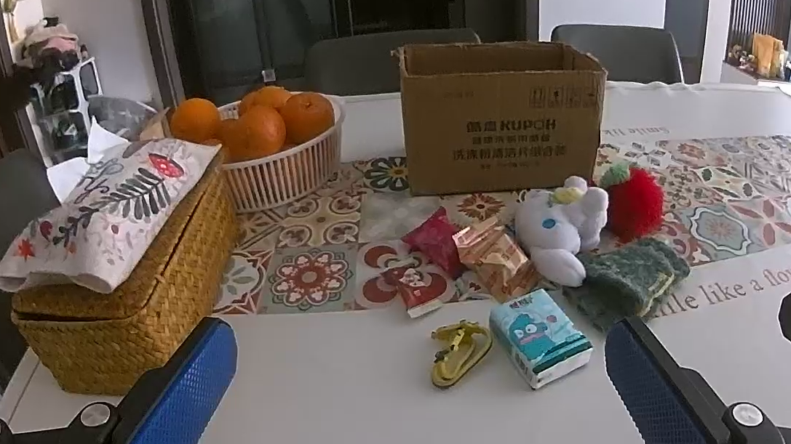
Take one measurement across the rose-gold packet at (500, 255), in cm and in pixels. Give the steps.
Real span ≈ 4.6 cm
Edges: (476, 274), (517, 244)
Span in pixels = √((517 − 476)² + (274 − 244)²) = 51 px
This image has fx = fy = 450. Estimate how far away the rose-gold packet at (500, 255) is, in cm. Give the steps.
Depth = focal length × real span / span in pixels = 450 × 4.6 / 51 = 40.6 cm
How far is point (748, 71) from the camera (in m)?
2.23
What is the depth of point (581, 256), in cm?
40.3
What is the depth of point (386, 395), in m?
0.31
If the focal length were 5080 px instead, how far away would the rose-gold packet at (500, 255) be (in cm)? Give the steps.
Depth = focal length × real span / span in pixels = 5080 × 4.6 / 51 = 458.2 cm
